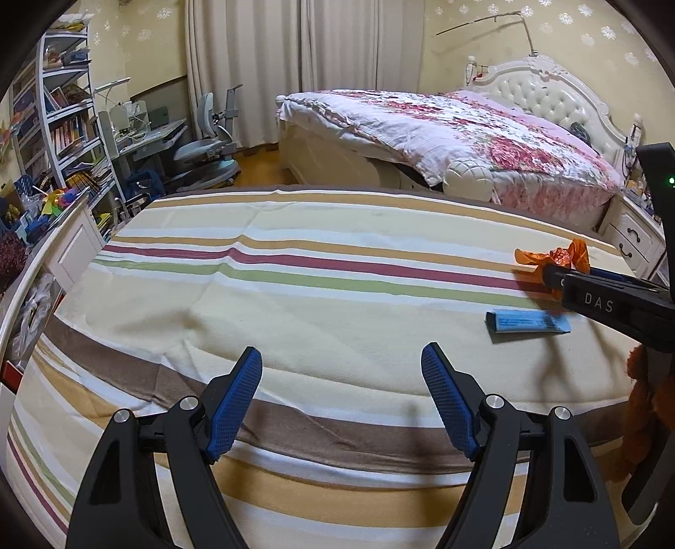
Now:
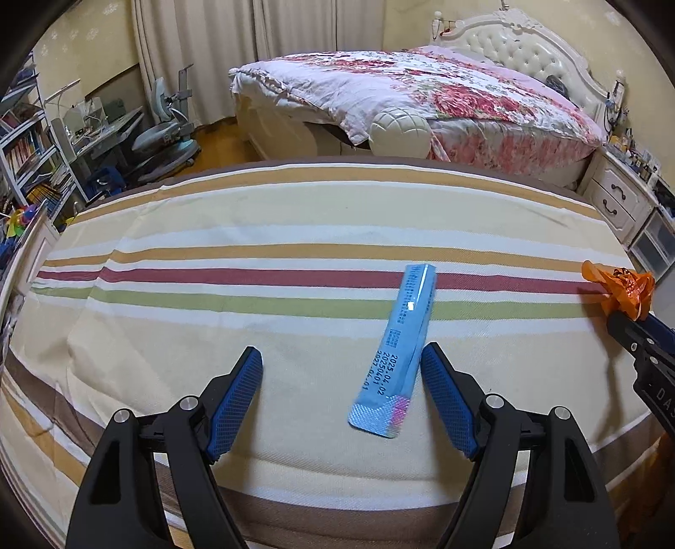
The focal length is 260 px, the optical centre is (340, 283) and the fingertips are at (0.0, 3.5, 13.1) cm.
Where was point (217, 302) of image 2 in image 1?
[393, 288]
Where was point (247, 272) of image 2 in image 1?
[411, 269]
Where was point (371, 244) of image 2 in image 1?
[487, 262]
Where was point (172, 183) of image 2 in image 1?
[290, 190]
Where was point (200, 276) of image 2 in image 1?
[368, 268]
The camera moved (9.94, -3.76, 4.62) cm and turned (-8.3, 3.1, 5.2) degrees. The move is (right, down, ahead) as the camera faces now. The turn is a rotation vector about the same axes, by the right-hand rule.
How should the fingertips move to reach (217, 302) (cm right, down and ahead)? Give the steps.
Same point in image 1: (393, 288)
Lens distortion: too large to triangulate
Depth ≈ 14.0 cm
Right of the camera ≈ -7.2 cm
Down from the camera ≈ 1.1 cm
From the fingertips = (right, down, depth) - fingertips = (-7.2, 1.1, 14.0) - (0.0, 3.5, 13.1) = (-7.2, -2.4, 0.9) cm
Between the fingers? no
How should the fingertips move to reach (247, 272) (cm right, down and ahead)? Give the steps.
Same point in image 1: (411, 269)
Lens distortion: small
With the camera's turn undone = (411, 269) rotated by (8.3, -3.1, -5.2) degrees = (394, 225)
Parallax in x = 394 - 247 = 147 px
Pixels from centre = 394 - 340 = 54 px
Depth = (focal length × move right - pixels from centre × move ahead) / parallax = (260 × 9.94 - 54 × 4.62) / 147 = (2584.4 - 249.48) / 147 = 2334.92 / 147 = 15.9 cm
Right of the camera ≈ -6.0 cm
Down from the camera ≈ -0.7 cm
From the fingertips = (right, down, depth) - fingertips = (-6.0, -0.7, 15.9) - (0.0, 3.5, 13.1) = (-6.0, -4.2, 2.8) cm
Between the fingers? no
